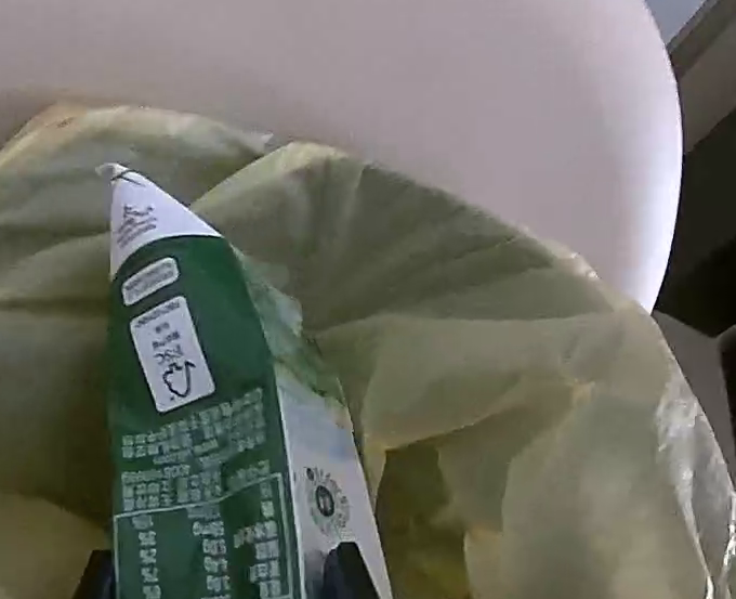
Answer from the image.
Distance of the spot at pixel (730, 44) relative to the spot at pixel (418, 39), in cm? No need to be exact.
As the crow flies, the spot at pixel (418, 39) to the spot at pixel (730, 44) is 246 cm.
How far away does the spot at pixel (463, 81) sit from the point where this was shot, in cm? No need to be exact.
Relative to the camera, the spot at pixel (463, 81) sits at a depth of 15 cm.
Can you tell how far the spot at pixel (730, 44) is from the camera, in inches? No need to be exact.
Measured from the camera, the spot at pixel (730, 44) is 79 in away.
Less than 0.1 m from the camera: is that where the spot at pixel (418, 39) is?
Nope
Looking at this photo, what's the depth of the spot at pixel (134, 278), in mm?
The estimated depth of the spot at pixel (134, 278) from the camera is 114 mm.
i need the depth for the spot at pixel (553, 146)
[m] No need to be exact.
The spot at pixel (553, 146) appears at a camera distance of 0.16 m.
